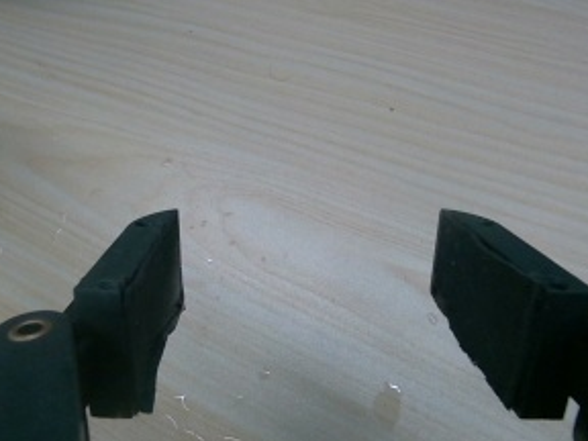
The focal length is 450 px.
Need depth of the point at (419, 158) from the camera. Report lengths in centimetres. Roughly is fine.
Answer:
19
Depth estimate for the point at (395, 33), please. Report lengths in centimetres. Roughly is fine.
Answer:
25
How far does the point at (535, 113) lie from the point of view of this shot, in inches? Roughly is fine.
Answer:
8
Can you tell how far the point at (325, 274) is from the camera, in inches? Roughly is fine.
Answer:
6
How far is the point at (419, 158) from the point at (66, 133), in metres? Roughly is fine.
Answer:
0.16
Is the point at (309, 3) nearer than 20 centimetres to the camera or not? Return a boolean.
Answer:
False
